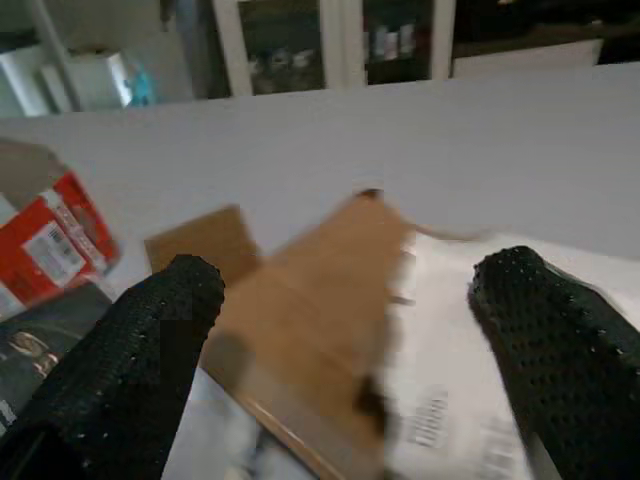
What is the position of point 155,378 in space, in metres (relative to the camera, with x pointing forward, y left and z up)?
(0.067, 0.028, -0.024)

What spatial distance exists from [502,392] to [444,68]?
128.6 centimetres

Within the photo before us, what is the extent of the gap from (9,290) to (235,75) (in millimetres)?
1072

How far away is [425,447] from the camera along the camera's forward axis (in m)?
0.088

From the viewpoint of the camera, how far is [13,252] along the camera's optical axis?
18.0 centimetres

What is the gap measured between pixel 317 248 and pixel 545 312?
0.395ft

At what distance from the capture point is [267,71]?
1.190 metres

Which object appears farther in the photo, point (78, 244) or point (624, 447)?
point (78, 244)

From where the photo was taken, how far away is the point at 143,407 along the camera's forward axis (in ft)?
0.210

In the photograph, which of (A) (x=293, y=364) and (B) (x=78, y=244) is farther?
(B) (x=78, y=244)

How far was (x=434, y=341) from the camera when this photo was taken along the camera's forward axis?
105 mm

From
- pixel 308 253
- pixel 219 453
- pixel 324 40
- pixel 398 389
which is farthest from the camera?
pixel 324 40

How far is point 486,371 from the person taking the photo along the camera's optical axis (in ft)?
0.318

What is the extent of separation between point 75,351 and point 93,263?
19.3 centimetres

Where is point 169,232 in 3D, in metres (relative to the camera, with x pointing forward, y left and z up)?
(0.149, 0.056, 0.002)

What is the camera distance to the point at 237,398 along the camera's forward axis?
13.1 cm

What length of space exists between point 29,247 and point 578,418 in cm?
21.7

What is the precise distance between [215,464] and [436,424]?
0.080 m

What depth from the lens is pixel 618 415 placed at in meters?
0.061

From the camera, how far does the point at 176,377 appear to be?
0.075m

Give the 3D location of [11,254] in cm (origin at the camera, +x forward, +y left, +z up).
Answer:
(18.0, 13.8, -0.8)

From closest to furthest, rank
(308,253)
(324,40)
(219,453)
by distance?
(219,453) → (308,253) → (324,40)

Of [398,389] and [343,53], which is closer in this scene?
[398,389]
